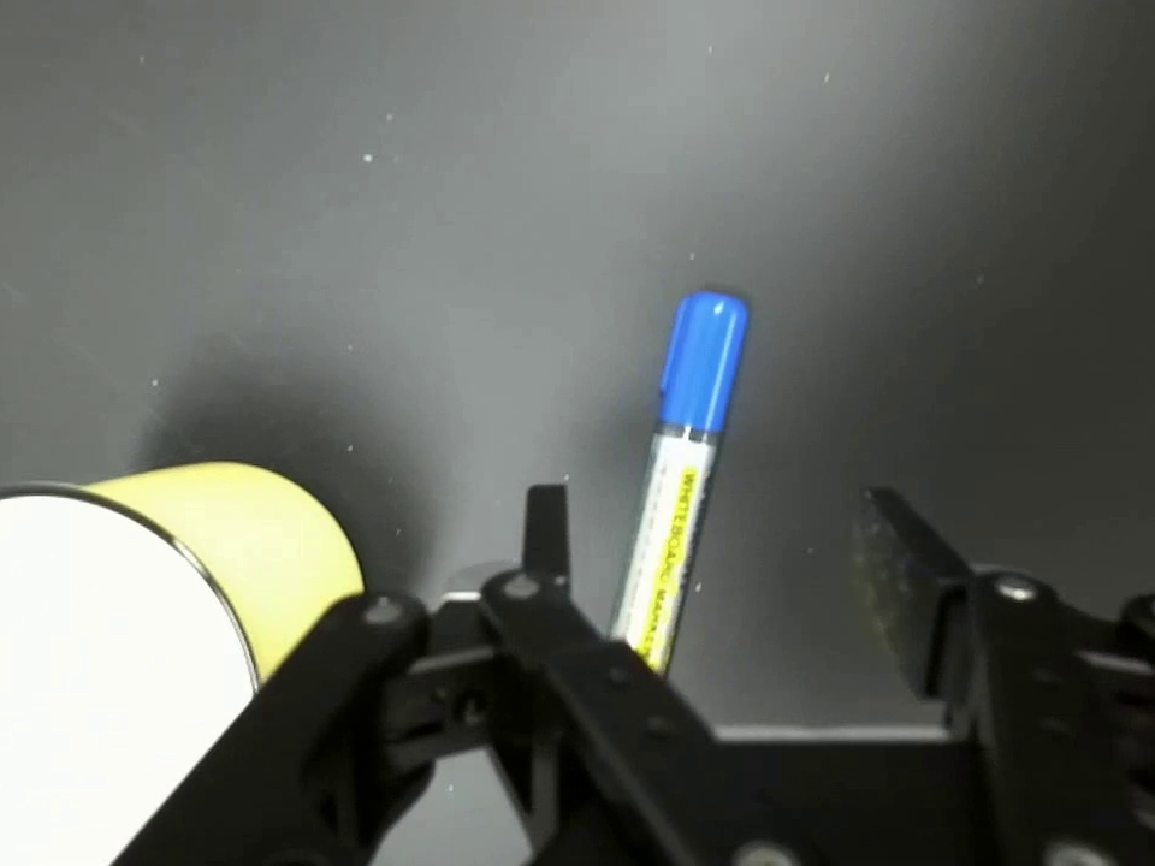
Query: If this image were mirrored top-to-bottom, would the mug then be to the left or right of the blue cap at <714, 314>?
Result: left
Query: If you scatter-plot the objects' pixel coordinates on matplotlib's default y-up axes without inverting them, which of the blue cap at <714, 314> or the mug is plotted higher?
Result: the mug
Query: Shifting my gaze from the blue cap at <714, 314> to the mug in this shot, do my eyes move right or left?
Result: left
